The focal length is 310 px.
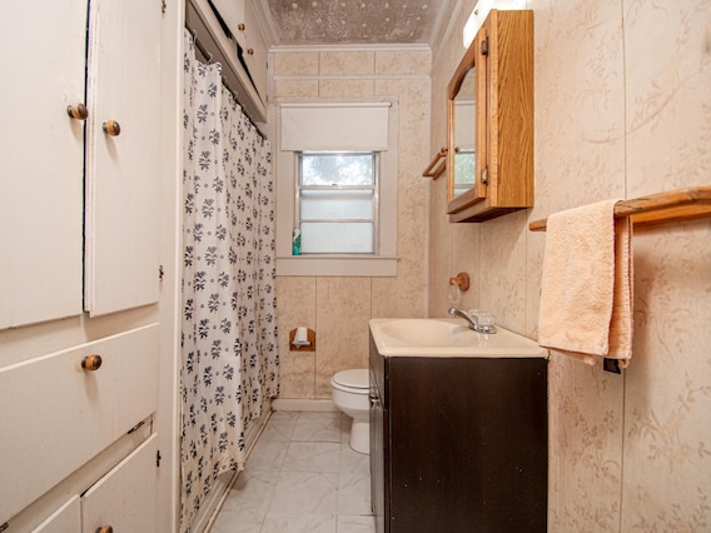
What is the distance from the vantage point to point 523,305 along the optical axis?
1.05 meters

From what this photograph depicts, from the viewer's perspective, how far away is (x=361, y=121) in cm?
229

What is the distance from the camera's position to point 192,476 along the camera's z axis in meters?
1.12

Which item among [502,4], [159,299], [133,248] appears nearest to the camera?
[133,248]

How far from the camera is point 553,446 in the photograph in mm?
858

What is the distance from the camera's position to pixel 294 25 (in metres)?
2.05

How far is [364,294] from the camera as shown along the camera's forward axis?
2328mm

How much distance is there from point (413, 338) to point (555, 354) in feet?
1.91

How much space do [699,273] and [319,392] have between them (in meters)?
2.17

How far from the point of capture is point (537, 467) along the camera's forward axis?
87 centimetres

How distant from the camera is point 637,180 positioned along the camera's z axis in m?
0.64

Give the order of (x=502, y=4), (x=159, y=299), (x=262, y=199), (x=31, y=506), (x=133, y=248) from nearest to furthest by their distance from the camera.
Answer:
(x=31, y=506)
(x=133, y=248)
(x=159, y=299)
(x=502, y=4)
(x=262, y=199)

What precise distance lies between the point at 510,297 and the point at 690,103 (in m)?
0.71

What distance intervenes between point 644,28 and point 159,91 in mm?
1127

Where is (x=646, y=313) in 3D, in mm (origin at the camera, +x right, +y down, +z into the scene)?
(542, 88, 617)

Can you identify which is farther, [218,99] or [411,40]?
[411,40]

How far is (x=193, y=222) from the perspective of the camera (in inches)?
47.4

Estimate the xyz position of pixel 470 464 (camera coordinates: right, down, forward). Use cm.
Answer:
(31, 54, 87)

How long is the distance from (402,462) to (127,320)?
32.2 inches

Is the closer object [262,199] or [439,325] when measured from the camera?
[439,325]

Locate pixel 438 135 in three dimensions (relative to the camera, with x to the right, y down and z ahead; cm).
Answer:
(54, -86, 209)

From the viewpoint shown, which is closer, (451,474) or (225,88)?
(451,474)

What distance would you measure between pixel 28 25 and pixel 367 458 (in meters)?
2.06
